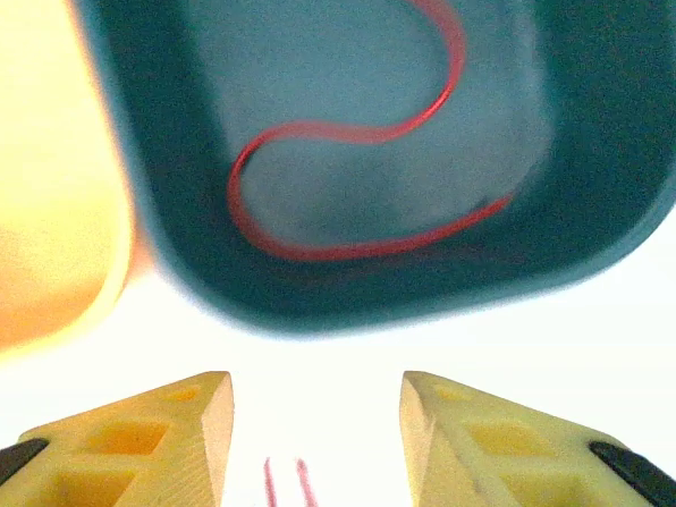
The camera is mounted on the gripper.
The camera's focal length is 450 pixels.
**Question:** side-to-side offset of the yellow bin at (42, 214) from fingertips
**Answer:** It comes to 13.0 centimetres left.

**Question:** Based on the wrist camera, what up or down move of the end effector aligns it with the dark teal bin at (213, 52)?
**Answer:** Go 5.7 centimetres up.

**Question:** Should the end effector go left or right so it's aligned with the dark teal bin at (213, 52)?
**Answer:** Left, that's it.

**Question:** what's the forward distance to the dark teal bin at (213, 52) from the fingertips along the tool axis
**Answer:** About 13.5 centimetres, forward only.

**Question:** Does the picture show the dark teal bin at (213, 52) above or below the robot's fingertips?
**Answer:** In the picture, the dark teal bin at (213, 52) is above the robot's fingertips.

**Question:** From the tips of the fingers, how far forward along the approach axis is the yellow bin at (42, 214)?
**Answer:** 12.2 centimetres forward.

